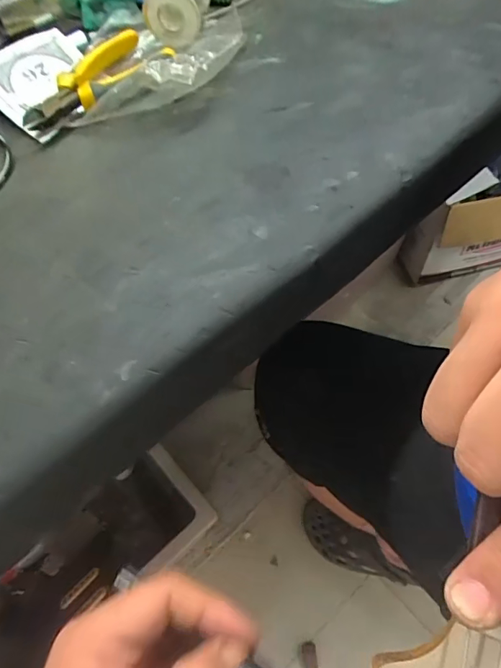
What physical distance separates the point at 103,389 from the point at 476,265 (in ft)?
3.527

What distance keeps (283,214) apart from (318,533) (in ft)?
2.351

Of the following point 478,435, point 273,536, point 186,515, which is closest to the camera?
point 478,435

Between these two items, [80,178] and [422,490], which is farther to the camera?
[422,490]

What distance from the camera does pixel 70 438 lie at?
255 mm

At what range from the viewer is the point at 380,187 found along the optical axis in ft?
1.091

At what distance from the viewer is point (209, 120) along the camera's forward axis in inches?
15.01

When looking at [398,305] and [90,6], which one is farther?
[398,305]

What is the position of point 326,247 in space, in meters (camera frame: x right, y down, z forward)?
(0.052, -0.060, 0.315)

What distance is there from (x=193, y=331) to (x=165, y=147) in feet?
0.591

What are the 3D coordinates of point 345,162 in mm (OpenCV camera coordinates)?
(72, -130, 346)

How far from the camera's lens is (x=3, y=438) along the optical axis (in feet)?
0.821

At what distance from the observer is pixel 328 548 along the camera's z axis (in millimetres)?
848

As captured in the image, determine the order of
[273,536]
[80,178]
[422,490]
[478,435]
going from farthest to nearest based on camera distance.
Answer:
[273,536] → [422,490] → [80,178] → [478,435]

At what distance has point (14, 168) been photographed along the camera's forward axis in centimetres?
37.8

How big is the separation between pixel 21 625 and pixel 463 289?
3.641ft

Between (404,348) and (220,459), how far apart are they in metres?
0.556

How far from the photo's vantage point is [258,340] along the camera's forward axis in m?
0.322

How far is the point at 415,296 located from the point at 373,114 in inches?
32.62

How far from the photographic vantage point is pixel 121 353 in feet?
0.903

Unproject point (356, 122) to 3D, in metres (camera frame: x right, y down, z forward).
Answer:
(0.087, -0.174, 0.376)

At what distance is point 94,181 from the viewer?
14.22 inches

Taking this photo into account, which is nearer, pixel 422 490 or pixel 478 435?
pixel 478 435
